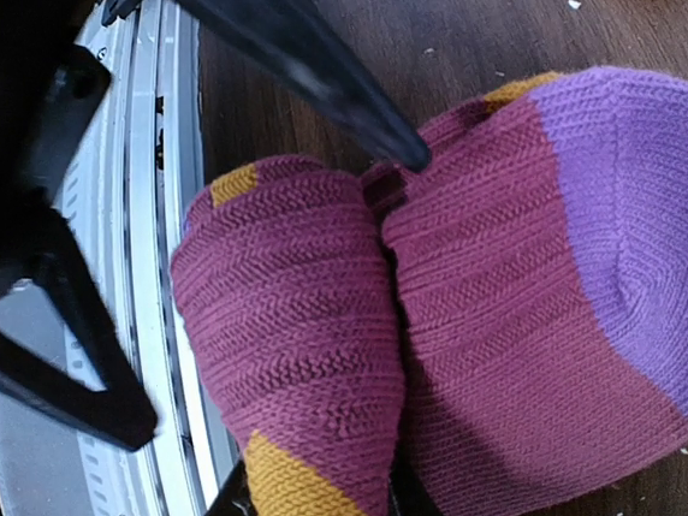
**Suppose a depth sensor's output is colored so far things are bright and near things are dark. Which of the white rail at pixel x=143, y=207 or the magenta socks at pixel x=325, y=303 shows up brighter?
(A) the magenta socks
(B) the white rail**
B

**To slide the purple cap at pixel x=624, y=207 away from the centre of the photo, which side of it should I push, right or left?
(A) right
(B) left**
B

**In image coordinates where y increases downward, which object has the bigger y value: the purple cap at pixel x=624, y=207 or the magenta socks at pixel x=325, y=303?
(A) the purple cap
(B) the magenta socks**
B

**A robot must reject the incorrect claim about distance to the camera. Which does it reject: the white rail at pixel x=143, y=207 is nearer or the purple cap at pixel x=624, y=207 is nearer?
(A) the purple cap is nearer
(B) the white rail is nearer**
B

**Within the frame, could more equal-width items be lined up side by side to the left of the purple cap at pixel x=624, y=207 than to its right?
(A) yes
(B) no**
A

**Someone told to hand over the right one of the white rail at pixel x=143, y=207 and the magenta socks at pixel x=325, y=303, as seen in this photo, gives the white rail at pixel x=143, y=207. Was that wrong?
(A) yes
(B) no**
A

